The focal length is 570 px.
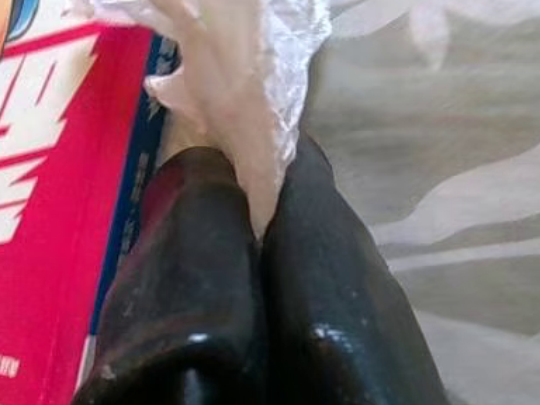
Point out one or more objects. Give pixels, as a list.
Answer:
- crumpled plastic scrap [222, 24]

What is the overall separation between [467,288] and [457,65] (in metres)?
0.04

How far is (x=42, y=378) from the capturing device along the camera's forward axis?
3.86 inches

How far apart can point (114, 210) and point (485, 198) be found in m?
0.07

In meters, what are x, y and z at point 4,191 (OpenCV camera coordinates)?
(-0.052, -0.002, 0.107)

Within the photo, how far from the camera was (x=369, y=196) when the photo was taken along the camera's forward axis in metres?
0.10

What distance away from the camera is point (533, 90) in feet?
0.34

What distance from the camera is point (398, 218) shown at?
105 millimetres

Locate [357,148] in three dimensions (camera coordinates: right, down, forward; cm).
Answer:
(1.6, -1.0, 10.6)

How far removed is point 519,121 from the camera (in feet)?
0.34

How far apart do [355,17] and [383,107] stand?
0.02m

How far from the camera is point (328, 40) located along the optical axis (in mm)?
109

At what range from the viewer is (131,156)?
10.2cm

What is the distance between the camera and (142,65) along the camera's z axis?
0.10 meters

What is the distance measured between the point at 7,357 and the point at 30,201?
30 millimetres
